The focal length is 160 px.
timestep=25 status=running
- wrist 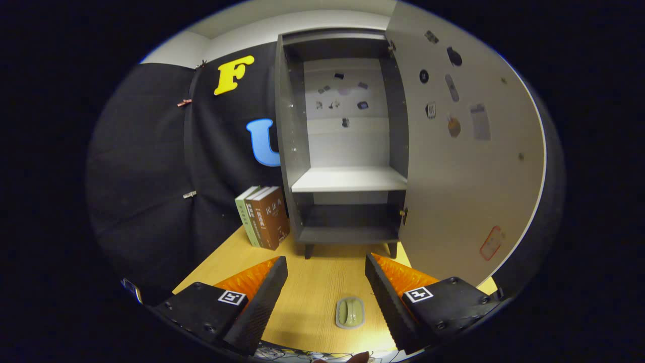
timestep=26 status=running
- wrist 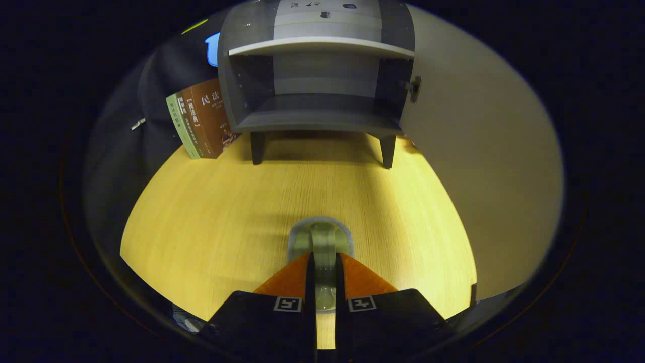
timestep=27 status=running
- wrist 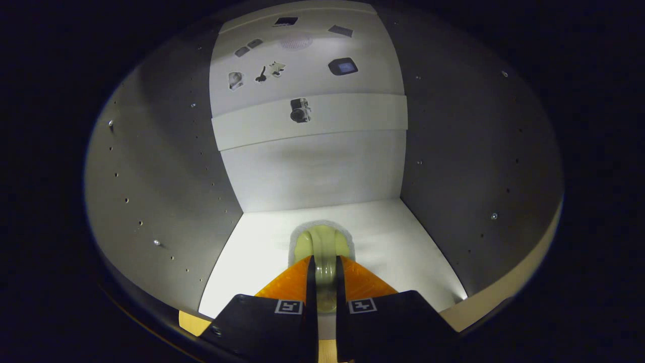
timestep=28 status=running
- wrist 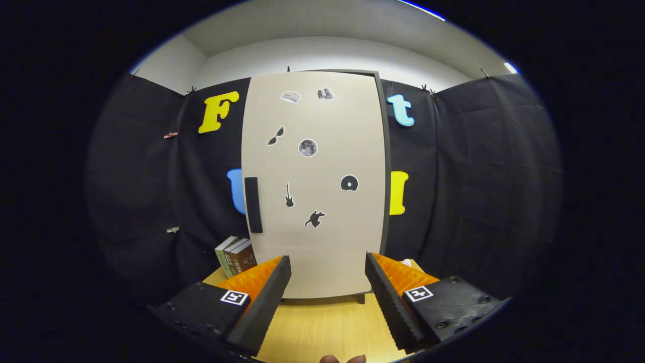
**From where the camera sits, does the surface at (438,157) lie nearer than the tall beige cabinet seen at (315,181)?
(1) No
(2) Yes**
(1) No

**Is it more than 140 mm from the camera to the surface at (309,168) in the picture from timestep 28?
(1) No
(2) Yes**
(2) Yes

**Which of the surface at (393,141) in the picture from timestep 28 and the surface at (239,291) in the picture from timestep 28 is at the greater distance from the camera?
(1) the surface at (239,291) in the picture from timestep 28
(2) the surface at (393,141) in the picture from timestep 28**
(2) the surface at (393,141) in the picture from timestep 28

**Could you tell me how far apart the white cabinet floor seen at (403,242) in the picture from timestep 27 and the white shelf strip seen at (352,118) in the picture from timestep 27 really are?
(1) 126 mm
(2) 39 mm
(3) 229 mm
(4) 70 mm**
(3) 229 mm

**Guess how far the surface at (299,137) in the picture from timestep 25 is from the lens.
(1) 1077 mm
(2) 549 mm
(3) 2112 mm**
(2) 549 mm

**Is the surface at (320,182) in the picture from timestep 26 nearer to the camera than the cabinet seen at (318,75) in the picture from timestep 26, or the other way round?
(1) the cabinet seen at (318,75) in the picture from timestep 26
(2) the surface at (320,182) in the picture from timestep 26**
(2) the surface at (320,182) in the picture from timestep 26

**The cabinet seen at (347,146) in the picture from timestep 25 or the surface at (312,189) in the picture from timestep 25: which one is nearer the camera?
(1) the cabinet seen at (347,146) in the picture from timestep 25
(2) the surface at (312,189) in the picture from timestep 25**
(2) the surface at (312,189) in the picture from timestep 25

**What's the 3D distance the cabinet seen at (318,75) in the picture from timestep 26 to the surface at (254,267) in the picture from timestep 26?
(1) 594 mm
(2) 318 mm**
(1) 594 mm

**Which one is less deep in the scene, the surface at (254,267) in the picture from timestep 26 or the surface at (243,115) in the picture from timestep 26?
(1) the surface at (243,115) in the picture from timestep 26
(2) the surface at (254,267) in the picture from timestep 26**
(2) the surface at (254,267) in the picture from timestep 26

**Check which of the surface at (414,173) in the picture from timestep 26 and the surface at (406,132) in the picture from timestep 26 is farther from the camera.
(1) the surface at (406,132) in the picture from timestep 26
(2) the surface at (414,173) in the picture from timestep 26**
(2) the surface at (414,173) in the picture from timestep 26

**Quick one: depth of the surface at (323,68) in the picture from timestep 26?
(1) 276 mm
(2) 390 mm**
(2) 390 mm

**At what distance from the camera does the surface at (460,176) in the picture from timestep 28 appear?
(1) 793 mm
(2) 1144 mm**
(1) 793 mm

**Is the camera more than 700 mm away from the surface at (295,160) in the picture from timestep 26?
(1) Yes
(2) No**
(2) No

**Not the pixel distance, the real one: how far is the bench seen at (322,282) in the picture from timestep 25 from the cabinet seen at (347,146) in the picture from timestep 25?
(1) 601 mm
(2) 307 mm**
(1) 601 mm

